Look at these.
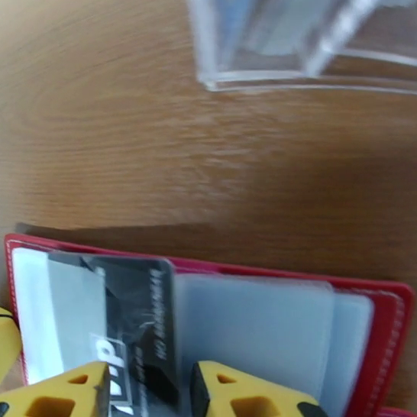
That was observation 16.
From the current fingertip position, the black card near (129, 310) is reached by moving 1.2 cm left, 1.2 cm up and 1.2 cm forward.
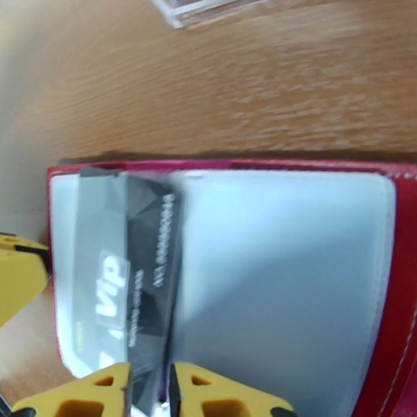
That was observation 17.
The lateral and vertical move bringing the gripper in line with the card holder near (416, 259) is 5.6 cm right and 4.8 cm up.
